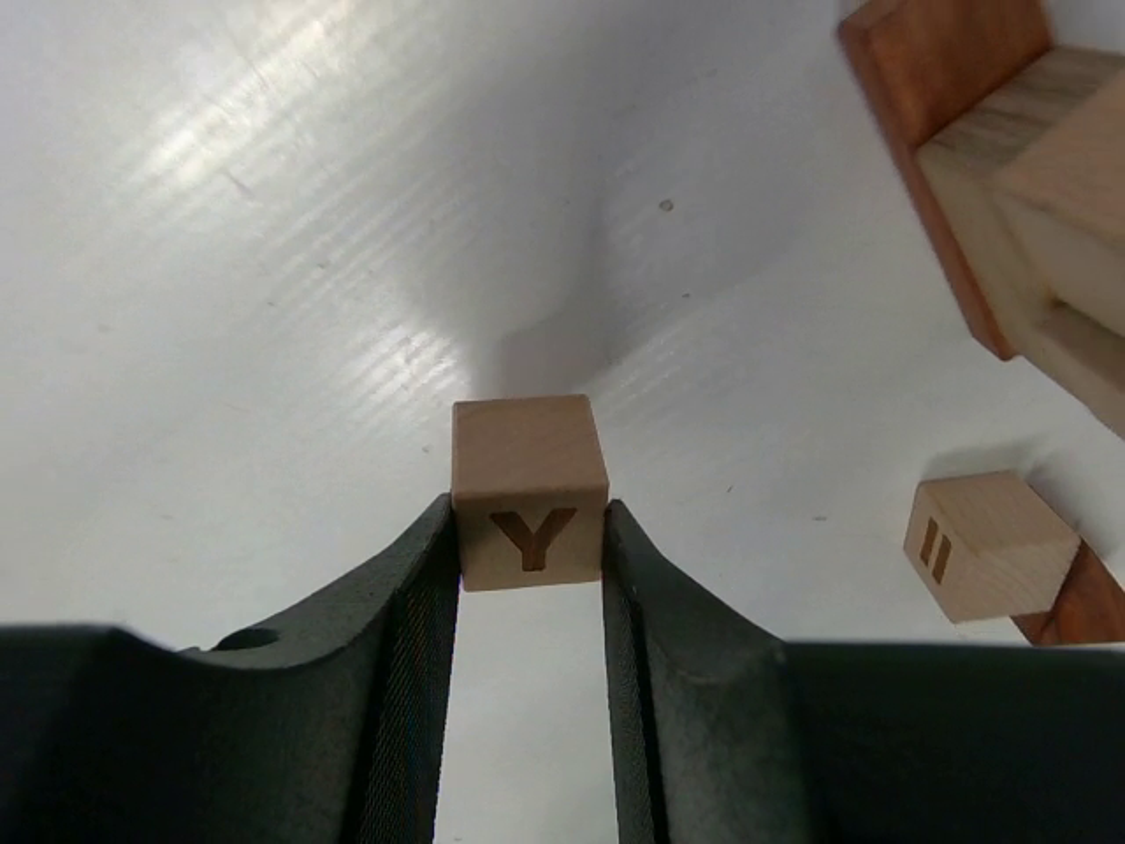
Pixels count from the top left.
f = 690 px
What would you say the width of the tan cube @ (529, 466) is? Answer in meters. Round it.
=> around 0.03 m
